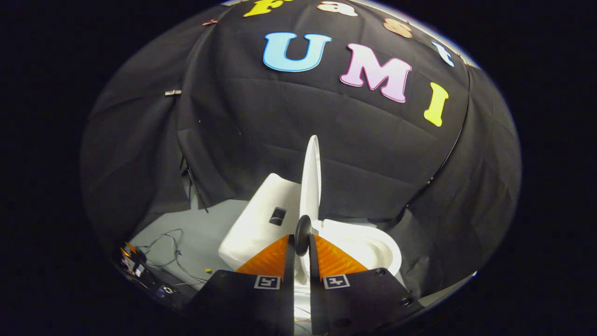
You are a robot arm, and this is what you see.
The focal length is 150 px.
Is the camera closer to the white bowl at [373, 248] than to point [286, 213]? No.
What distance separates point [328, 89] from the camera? 65.2 cm.
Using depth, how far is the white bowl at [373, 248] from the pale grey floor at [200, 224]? 153.3 cm.
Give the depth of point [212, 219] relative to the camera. 126.5 cm.
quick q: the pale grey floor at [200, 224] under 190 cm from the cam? Yes.
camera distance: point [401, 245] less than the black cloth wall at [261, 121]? No.
